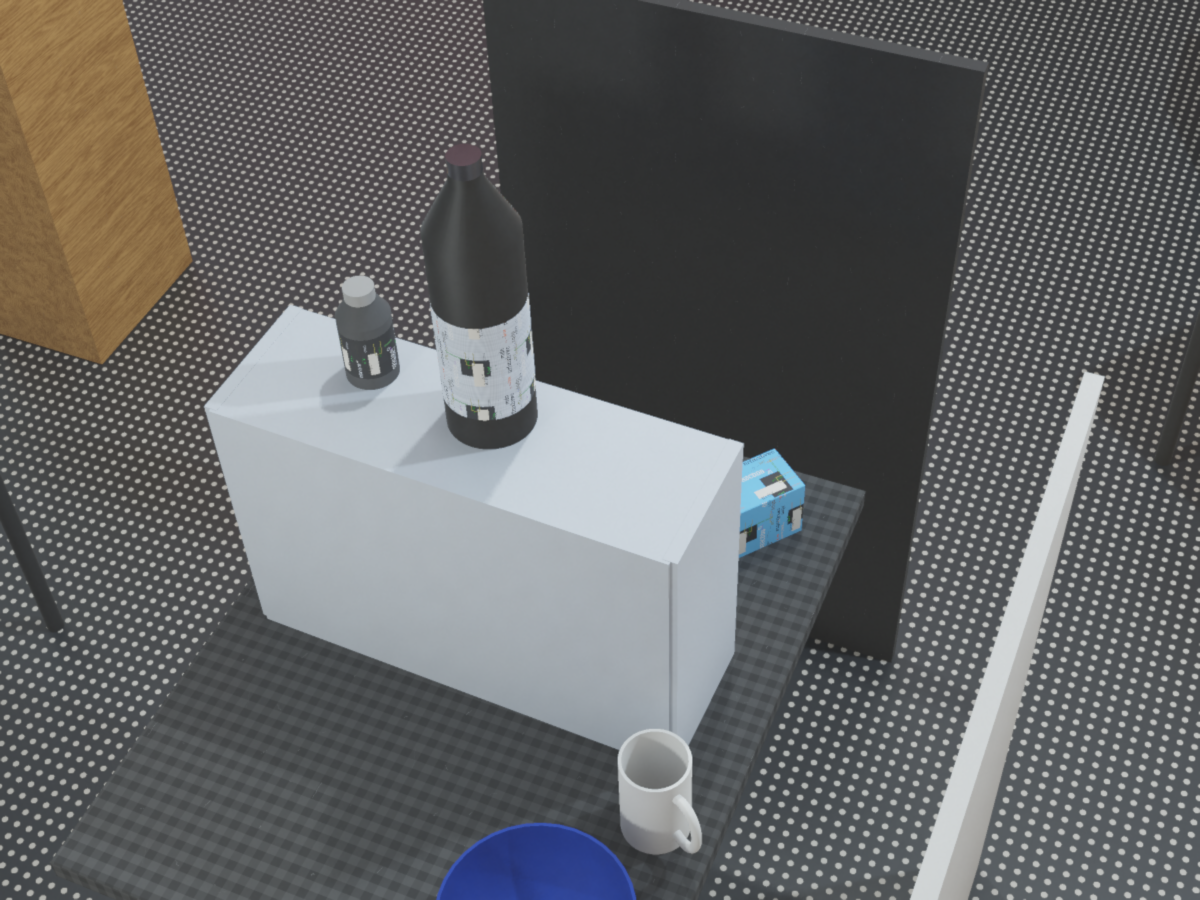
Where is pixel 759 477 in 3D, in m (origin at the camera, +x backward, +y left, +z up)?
(-1.920, -0.178, -0.031)

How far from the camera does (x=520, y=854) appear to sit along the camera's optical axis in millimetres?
1650

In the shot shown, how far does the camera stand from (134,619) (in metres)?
2.842

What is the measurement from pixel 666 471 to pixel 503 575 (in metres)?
0.190

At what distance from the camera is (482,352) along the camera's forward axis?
152.4cm

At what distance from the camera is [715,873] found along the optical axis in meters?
2.492

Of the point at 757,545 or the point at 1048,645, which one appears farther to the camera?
the point at 1048,645

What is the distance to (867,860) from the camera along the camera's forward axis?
8.198 feet

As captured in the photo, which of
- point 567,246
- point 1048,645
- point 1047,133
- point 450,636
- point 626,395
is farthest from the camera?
point 1047,133

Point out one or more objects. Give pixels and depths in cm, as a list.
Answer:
- mug [657,809]: 163.0 cm

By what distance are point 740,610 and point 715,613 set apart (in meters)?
0.185

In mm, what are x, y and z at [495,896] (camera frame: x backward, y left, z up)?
(-1646, 100, -428)

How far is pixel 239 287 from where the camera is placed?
133.83 inches

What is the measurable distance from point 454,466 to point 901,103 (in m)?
0.747

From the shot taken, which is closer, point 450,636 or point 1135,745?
point 450,636

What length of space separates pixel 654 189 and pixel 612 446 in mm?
707

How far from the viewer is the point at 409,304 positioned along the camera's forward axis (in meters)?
3.350

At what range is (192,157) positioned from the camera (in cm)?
369.1
